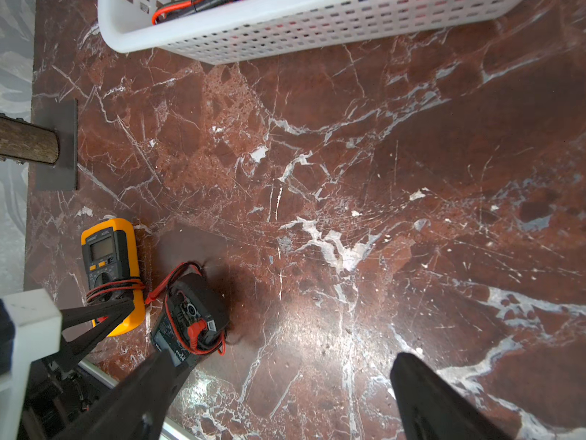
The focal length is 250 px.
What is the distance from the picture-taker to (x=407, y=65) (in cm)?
21.2

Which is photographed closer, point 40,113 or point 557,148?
point 557,148

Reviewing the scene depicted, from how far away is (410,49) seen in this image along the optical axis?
0.21 metres

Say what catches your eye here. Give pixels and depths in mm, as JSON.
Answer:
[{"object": "basket", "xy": [279, 34], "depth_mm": 202}]

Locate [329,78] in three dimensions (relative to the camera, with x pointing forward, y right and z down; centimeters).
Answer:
(23.7, 3.4, -12.5)

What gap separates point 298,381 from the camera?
0.25 meters

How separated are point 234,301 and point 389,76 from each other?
0.26 metres

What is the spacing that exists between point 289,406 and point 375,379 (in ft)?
0.32

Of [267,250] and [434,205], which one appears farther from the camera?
[267,250]

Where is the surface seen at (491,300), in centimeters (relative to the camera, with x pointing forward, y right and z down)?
(19.3, 14.8, 5.6)

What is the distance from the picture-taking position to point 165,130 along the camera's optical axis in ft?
1.06

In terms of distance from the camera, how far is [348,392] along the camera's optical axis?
0.23 m

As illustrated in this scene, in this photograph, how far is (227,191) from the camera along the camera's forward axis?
0.28m

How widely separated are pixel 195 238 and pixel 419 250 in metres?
0.25

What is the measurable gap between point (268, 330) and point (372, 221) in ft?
0.50

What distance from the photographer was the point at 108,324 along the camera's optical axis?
0.25 metres

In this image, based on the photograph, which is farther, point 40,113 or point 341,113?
point 40,113

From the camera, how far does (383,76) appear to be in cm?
22.0
